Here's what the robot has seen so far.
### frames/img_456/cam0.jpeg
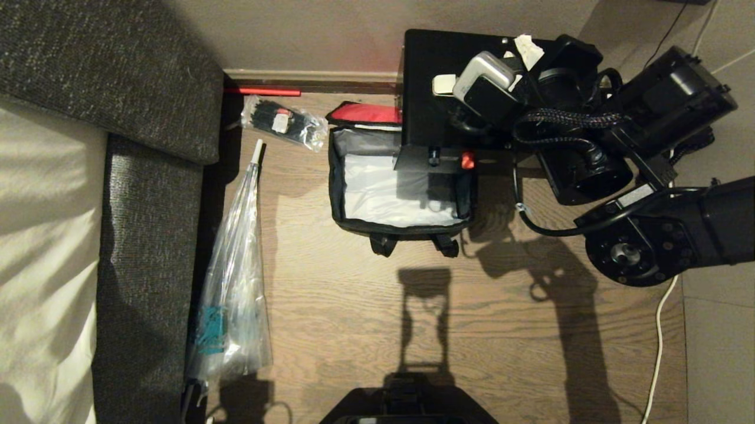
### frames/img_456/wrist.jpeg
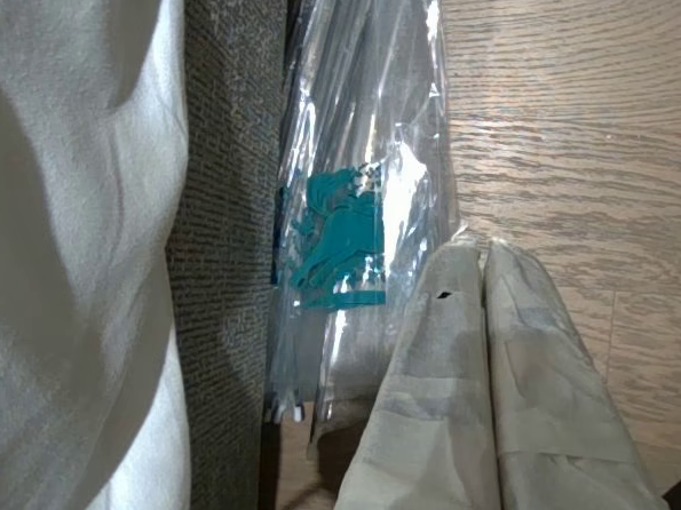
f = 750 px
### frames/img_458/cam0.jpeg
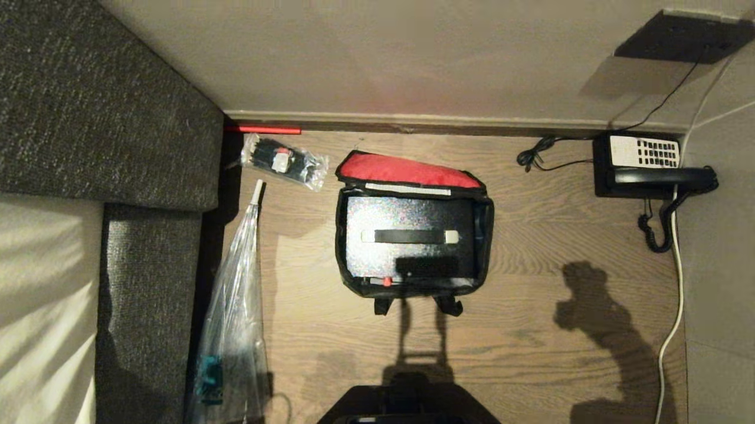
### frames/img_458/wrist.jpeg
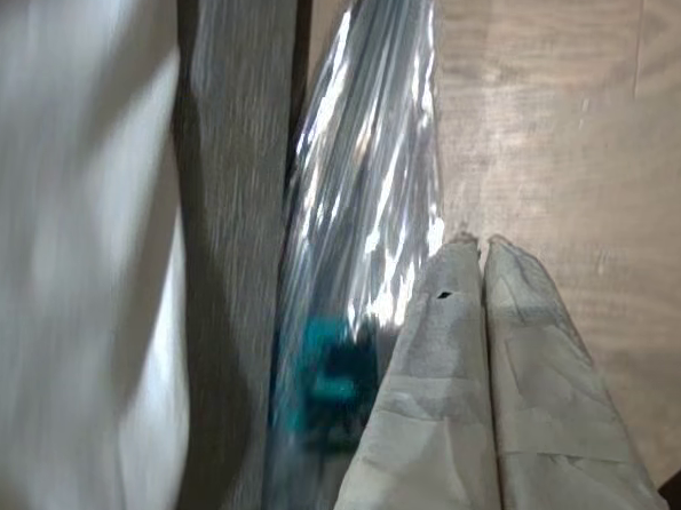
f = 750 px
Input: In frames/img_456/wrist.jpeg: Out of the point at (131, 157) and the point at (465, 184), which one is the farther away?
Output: point at (465, 184)
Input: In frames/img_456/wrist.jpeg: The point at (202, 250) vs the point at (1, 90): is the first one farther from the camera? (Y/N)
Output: Y
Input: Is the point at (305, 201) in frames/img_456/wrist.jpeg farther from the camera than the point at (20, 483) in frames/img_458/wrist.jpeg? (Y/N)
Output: Y
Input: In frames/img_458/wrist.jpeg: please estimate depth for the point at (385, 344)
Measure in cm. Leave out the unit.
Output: 54.2
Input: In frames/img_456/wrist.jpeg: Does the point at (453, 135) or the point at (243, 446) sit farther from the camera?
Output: point at (453, 135)
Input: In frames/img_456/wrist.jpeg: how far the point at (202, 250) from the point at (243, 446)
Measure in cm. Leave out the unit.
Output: 15.0
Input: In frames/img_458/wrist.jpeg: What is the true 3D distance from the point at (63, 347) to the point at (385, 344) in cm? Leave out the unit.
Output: 35.3
